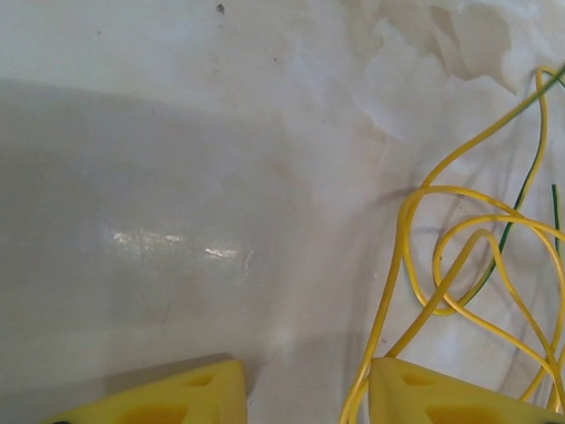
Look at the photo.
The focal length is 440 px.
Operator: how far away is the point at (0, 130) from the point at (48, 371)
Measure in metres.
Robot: about 0.042 m
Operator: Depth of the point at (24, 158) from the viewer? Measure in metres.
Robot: about 0.076 m
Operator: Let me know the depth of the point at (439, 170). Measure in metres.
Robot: about 0.126 m
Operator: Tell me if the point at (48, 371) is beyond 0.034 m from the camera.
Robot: yes
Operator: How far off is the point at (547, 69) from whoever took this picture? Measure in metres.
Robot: about 0.157 m
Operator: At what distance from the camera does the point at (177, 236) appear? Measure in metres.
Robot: about 0.089 m
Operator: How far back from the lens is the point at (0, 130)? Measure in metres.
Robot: about 0.075 m
